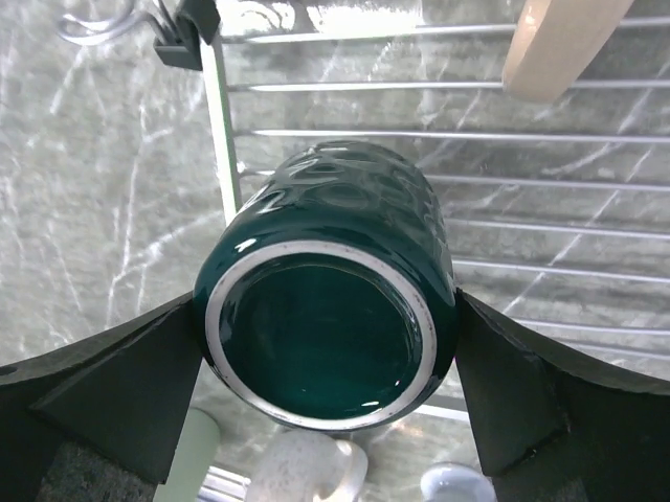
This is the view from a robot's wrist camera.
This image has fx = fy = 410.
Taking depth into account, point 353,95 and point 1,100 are 11 in apart.
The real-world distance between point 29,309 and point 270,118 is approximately 14 in.
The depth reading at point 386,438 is 15 in.
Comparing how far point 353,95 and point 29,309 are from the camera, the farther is point 29,309.
